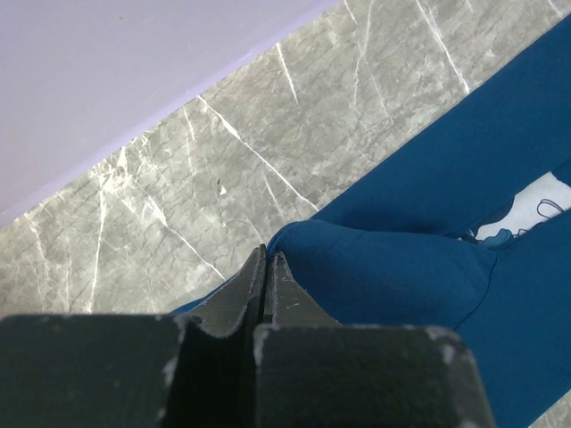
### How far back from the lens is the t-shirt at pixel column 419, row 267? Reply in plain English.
The camera is separated from the t-shirt at pixel column 419, row 267 by 9.9 inches.

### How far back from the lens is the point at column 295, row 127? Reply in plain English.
The camera is separated from the point at column 295, row 127 by 12.5 inches.

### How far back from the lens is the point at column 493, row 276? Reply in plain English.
The camera is separated from the point at column 493, row 276 by 10.7 inches.

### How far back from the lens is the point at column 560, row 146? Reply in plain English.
The camera is separated from the point at column 560, row 146 by 11.5 inches.

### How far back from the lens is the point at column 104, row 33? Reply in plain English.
The camera is separated from the point at column 104, row 33 by 9.0 inches.

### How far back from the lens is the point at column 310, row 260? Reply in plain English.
The camera is separated from the point at column 310, row 260 by 8.2 inches.

